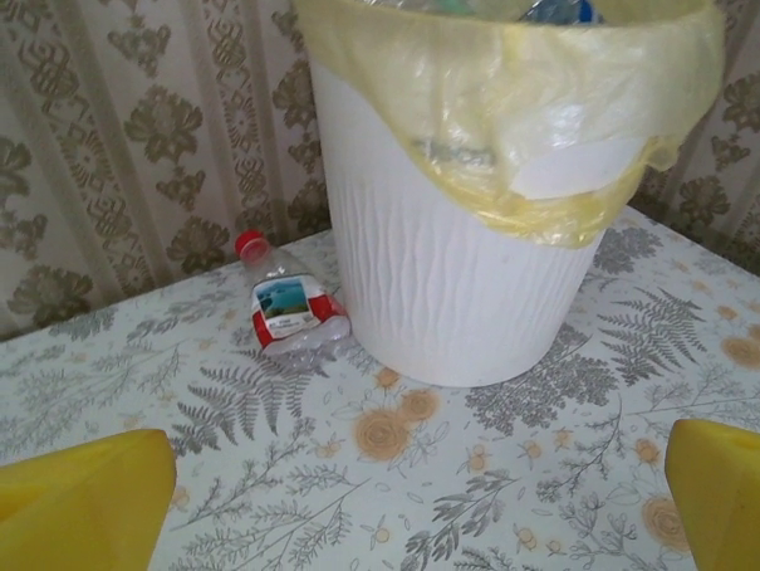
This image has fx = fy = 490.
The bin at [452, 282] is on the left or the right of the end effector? right
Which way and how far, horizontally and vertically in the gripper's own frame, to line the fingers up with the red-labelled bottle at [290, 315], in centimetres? left by 10.7 cm, then down by 15.7 cm
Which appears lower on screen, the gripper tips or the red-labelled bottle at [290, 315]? the gripper tips
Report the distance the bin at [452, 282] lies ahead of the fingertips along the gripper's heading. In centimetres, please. around 23.3 cm
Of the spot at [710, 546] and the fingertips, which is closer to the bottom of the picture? the spot at [710, 546]
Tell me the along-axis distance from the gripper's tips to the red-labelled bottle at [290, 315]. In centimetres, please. around 30.9 cm
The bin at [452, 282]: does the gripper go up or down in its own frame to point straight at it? down
